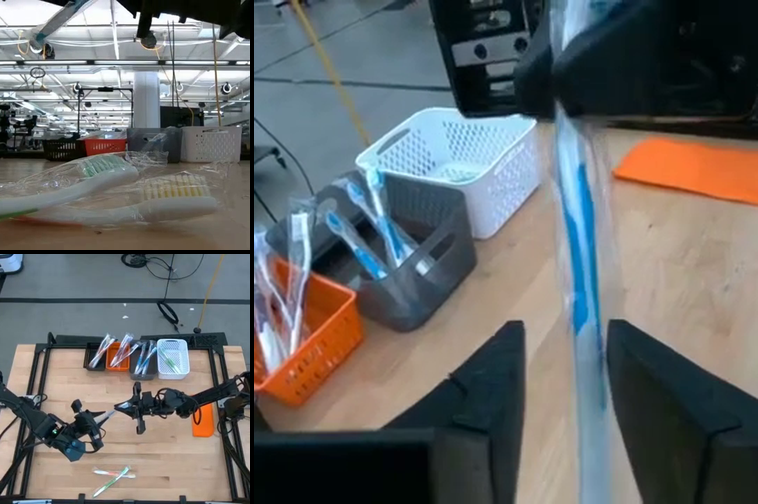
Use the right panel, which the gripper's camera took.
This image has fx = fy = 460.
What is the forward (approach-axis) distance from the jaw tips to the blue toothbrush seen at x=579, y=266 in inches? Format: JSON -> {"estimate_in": 0.4}
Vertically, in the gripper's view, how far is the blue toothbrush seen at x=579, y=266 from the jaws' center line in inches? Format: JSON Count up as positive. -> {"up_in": 0.6}
